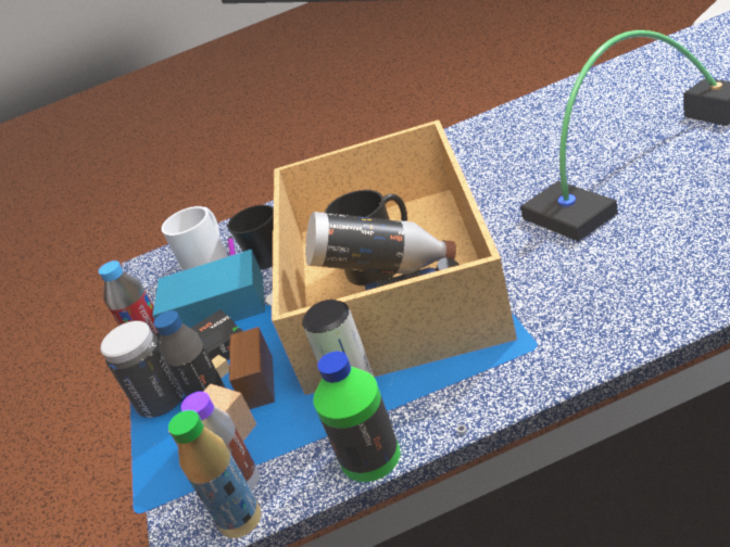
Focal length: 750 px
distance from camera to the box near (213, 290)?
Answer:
104.0 cm.
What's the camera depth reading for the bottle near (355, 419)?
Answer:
71.7 cm.
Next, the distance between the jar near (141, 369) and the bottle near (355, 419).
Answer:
31.2 cm.
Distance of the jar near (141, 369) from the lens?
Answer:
88.7 cm.
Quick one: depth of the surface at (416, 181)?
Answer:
116.9 cm.
